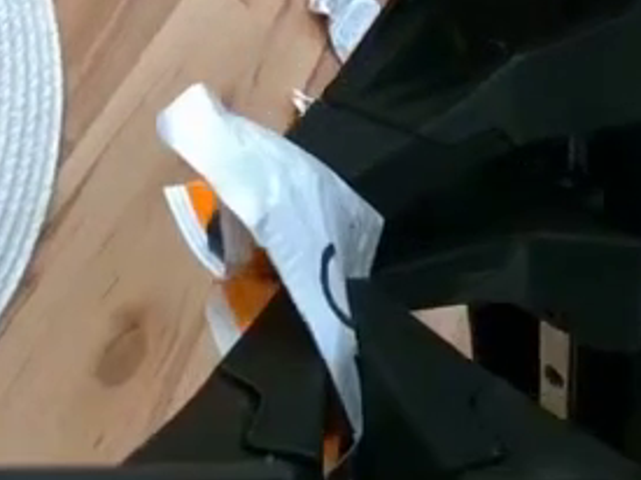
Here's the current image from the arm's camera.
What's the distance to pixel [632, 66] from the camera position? 4.9 inches
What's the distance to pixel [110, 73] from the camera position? 13.2 inches
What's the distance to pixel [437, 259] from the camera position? 5.5 inches
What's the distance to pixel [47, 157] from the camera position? 11.8 inches
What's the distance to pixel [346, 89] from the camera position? 5.6 inches
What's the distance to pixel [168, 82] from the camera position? 14.2 inches
